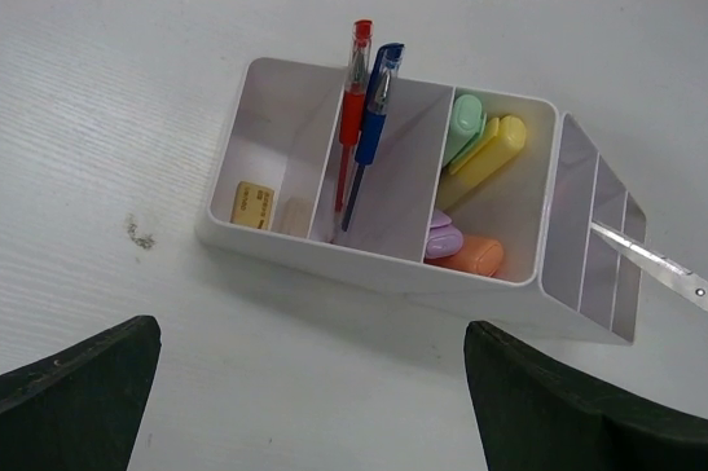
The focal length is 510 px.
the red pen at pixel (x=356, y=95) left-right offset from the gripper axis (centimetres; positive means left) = -1.9
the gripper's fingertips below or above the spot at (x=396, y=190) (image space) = below
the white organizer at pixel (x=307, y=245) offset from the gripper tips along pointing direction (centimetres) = 8.0
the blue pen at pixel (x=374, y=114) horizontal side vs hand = right
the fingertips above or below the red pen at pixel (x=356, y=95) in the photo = below
